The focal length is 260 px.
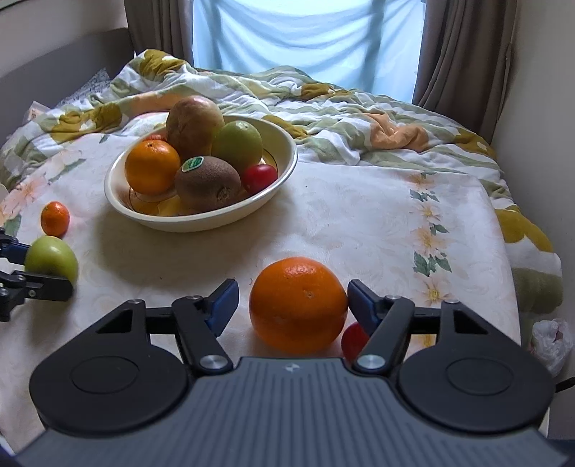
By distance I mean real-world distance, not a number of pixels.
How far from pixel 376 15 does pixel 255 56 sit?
0.708 metres

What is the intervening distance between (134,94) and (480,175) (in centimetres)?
128.9

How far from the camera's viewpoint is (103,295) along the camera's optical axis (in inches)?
6.43

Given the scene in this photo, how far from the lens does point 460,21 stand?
0.733 metres

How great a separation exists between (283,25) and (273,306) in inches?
59.33

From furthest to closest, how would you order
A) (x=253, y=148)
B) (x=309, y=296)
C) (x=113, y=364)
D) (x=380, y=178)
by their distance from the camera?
(x=380, y=178), (x=253, y=148), (x=309, y=296), (x=113, y=364)

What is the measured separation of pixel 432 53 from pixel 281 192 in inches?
47.24

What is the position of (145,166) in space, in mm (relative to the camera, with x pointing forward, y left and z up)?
(213, 130, 48)

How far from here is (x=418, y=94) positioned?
112.1cm

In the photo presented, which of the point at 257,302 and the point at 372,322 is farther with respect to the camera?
the point at 257,302

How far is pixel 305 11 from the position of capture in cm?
108.0

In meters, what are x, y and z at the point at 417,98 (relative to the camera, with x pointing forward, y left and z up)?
(1.139, -0.633, 0.613)

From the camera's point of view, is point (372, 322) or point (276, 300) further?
point (276, 300)

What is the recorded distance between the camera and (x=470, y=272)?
0.189 meters

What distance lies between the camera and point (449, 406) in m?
0.036

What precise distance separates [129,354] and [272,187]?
0.170 m

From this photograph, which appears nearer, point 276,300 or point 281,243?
point 276,300

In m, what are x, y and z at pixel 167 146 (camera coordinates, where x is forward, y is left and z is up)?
(0.229, 0.117, 0.070)

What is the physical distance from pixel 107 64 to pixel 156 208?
1552 millimetres

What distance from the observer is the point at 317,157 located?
54.2cm

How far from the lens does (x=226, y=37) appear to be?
127.3 centimetres

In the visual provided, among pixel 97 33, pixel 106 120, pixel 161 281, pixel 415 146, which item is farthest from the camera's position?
pixel 97 33

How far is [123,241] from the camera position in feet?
0.665
